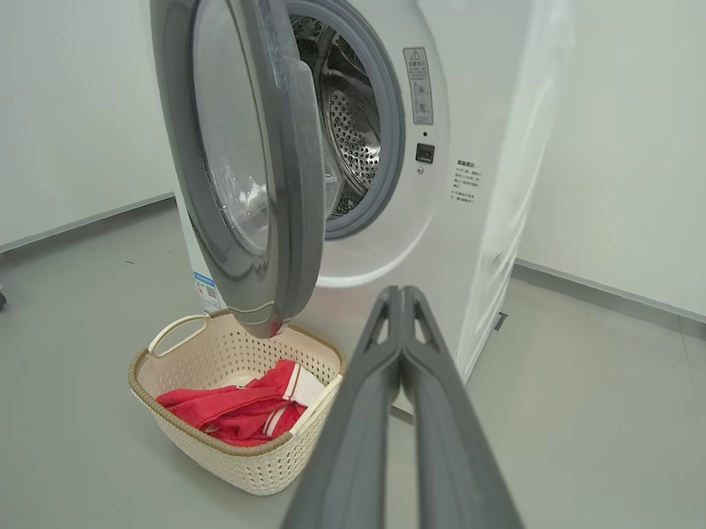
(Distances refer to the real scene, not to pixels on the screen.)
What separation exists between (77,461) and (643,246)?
1.188 metres

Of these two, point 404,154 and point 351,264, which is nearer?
point 404,154

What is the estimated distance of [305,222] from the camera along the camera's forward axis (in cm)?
28.2

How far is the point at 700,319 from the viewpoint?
2.562 ft

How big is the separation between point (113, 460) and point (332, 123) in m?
0.599

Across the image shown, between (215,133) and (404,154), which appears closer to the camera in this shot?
(404,154)

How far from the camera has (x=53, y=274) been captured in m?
1.020

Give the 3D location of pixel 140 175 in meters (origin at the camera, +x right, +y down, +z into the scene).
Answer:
(-0.689, -0.287, 1.248)

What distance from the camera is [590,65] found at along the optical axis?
2.444ft

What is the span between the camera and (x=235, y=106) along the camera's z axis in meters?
0.559

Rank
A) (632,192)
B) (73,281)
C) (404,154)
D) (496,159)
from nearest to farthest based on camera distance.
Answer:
(496,159) < (404,154) < (632,192) < (73,281)

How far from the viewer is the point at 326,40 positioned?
17.34 inches

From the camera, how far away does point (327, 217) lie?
0.549 meters

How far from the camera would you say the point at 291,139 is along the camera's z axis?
0.837 ft

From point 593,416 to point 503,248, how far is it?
1.229 feet

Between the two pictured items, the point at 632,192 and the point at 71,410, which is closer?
the point at 71,410

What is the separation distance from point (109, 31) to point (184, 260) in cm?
66.4

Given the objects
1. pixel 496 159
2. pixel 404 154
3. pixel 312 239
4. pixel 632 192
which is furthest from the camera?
pixel 632 192

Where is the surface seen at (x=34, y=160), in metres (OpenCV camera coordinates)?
(-0.826, -0.269, 0.999)

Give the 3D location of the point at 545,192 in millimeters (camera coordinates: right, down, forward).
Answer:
(487, -183, 892)

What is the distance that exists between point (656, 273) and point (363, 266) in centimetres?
76.0

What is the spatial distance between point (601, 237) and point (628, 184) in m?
0.139

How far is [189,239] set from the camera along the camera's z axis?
71.8cm
